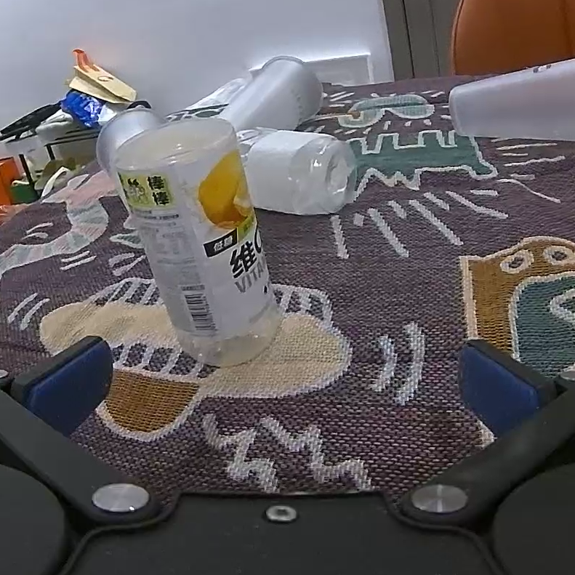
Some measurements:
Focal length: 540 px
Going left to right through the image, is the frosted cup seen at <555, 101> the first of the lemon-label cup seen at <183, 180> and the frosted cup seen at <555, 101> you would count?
no
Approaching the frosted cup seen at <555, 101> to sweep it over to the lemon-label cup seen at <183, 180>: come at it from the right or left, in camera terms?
right
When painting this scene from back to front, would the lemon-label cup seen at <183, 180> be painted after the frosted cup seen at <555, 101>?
yes
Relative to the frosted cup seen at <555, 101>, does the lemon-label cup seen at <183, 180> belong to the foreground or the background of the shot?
the foreground
